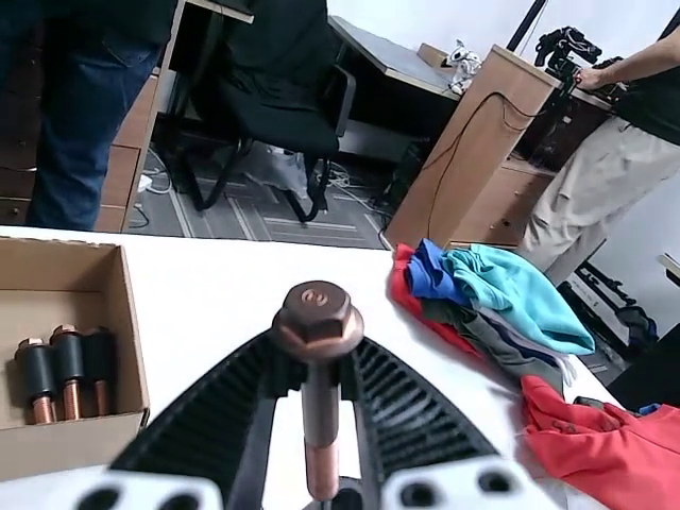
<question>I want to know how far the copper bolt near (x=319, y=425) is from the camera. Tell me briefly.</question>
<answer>Depth: 13.7 cm.</answer>
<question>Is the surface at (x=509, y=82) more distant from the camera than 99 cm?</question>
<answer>yes</answer>
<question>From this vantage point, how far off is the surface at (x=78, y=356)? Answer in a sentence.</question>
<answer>That's 35.7 cm.</answer>
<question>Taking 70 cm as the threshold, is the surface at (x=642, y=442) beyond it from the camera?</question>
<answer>no</answer>
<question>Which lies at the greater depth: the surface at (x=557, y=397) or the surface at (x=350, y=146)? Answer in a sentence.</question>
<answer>The farther one is the surface at (x=350, y=146).</answer>
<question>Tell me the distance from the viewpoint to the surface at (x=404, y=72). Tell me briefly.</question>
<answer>Looks like 182.9 cm.</answer>
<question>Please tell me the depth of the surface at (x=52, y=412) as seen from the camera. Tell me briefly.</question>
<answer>33.2 cm or so.</answer>
